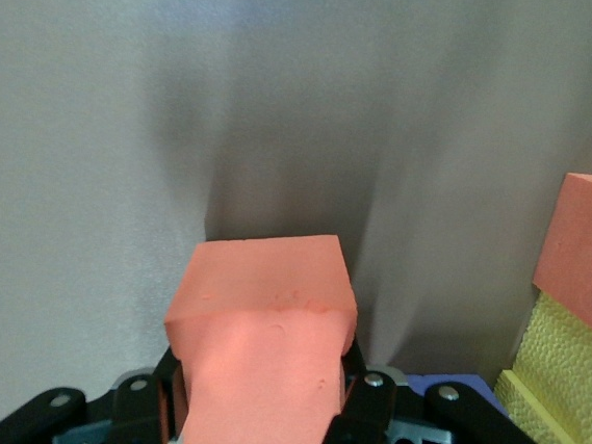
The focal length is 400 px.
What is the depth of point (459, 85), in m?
0.177
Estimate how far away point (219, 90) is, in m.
0.166
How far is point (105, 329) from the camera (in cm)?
19.7
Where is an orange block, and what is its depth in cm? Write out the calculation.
Pixel: (581, 262)
Opposite edges: (578, 174), (578, 316)
Apparent size = 316 - 174 = 142 px
True size ≈ 6.7 cm
Distance from the camera = focal length · true size / apparent size = 400 · 6.7 / 142 = 18.9 cm
